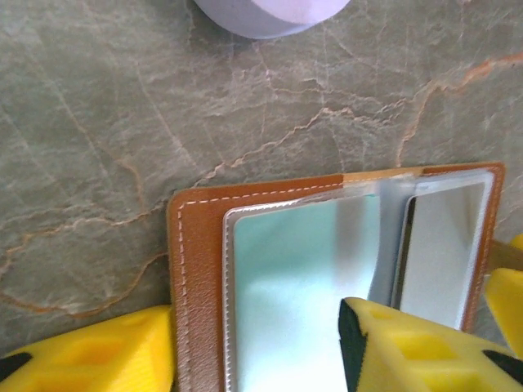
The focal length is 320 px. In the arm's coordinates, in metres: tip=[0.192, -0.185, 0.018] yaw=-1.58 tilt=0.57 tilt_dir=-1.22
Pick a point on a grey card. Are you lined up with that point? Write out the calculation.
Grey card: at (437, 245)
Going straight down, the gripper lands at: (251, 305)
Offset right in the picture ≈ 0.095 m
Offset up in the picture ≈ -0.002 m
Picture right, in the arm's axes = (cos(yaw), sin(yaw)) = (cos(-1.58), sin(-1.58)) = (-0.009, -1.000)
Picture up, in the arm's axes = (-sin(yaw), cos(yaw)) = (1.000, -0.009)
Move = offset right × picture right + offset up × picture up = 0.095 × (-0.009, -1.000) + (-0.002) × (1.000, -0.009) = (-0.003, -0.095) m
Goal = tip + move = (0.192, -0.185) + (-0.003, -0.095) = (0.189, -0.280) m
Distance to move = √((-0.003)² + (-0.095)²) = 0.095 m
Lined up (within 0.02 m)? 0.095 ≥ 0.02, so no
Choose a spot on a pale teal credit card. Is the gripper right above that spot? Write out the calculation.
Pale teal credit card: at (302, 286)
Going straight down, the gripper lands at: (251, 305)
Offset right in the picture ≈ 0.019 m
Offset up in the picture ≈ 0.001 m
Picture right, in the arm's axes = (cos(yaw), sin(yaw)) = (cos(-1.58), sin(-1.58)) = (-0.009, -1.000)
Picture up, in the arm's axes = (-sin(yaw), cos(yaw)) = (1.000, -0.009)
Move = offset right × picture right + offset up × picture up = 0.019 × (-0.009, -1.000) + 0.001 × (1.000, -0.009) = (0.001, -0.019) m
Goal = tip + move = (0.192, -0.185) + (0.001, -0.019) = (0.193, -0.204) m
Distance to move = √(0.001² + (-0.019)²) = 0.019 m
Lined up (within 0.02 m)? 0.019 < 0.02, so yes
